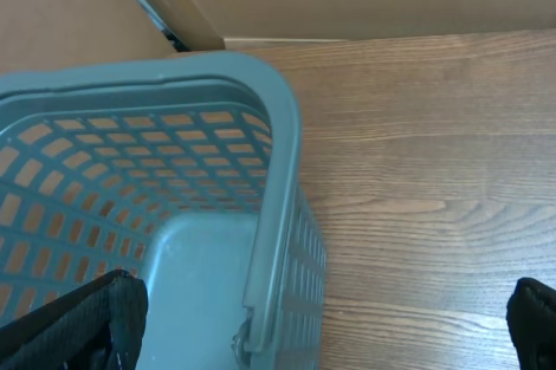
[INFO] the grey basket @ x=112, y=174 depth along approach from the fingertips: 28.1 centimetres
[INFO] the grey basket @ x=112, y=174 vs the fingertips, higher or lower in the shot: higher
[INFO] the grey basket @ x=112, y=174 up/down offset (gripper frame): 11.9 centimetres down
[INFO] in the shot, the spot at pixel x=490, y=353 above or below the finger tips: below
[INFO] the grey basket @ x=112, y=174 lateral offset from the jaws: 22.0 centimetres left
